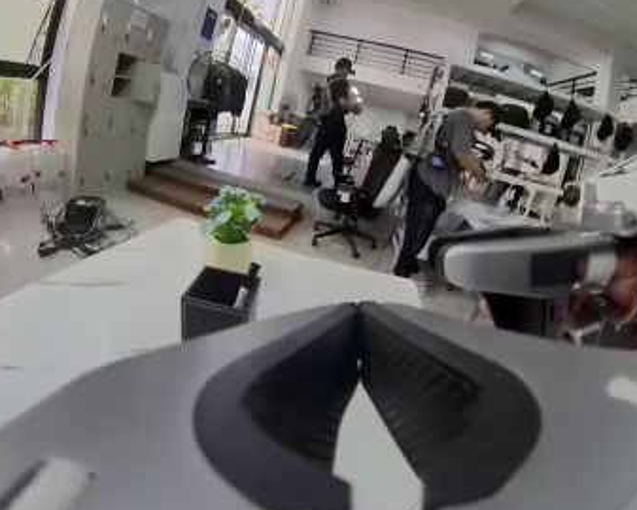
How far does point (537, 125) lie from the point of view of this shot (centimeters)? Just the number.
194.3
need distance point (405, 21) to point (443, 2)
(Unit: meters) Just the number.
2.014
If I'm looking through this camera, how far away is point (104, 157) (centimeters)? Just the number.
231.9
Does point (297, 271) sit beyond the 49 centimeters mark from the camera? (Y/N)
Y.
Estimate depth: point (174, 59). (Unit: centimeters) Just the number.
297.8
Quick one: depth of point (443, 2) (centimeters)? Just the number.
188.4
